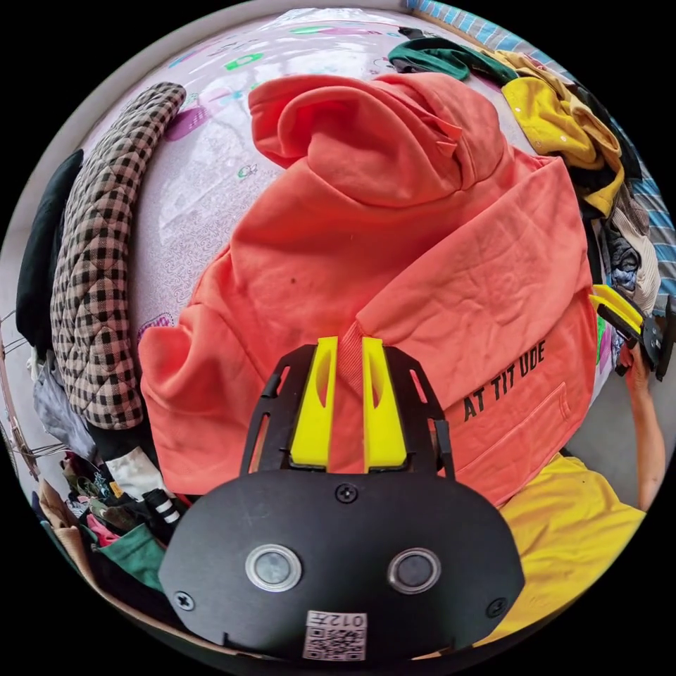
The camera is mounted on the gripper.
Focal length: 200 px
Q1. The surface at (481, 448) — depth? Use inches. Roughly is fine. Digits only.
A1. 11

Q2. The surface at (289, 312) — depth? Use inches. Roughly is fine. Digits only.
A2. 9

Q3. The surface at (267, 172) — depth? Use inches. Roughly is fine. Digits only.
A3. 8

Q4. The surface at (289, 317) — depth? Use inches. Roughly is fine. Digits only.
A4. 9

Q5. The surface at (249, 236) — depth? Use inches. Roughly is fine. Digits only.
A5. 7

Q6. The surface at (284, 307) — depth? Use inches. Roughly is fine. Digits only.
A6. 9

